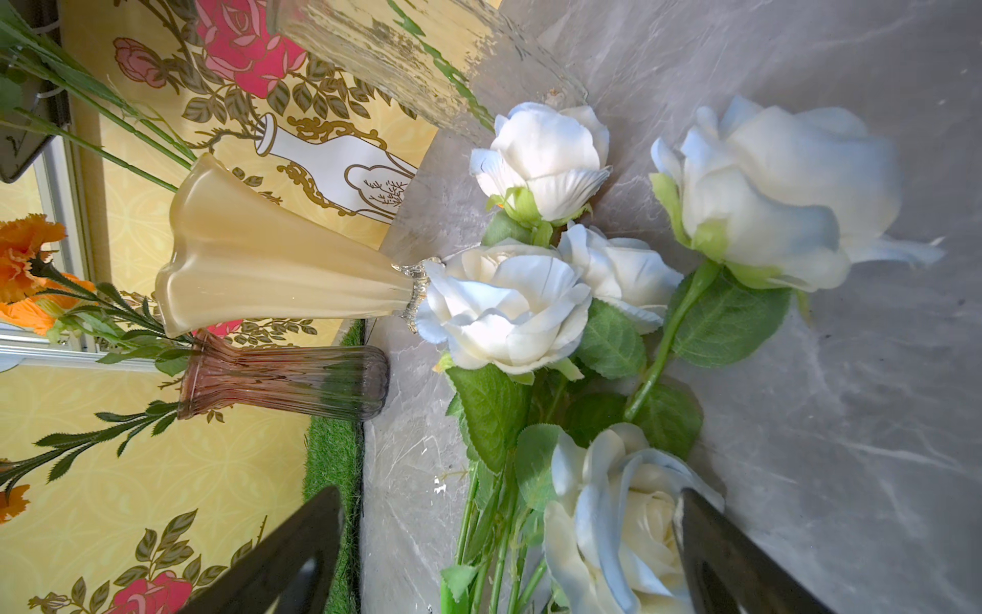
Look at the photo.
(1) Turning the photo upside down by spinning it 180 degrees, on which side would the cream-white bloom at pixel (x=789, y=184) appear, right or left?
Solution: left
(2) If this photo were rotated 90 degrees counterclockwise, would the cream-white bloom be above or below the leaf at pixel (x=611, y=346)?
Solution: above
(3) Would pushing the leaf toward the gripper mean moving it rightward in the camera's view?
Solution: no
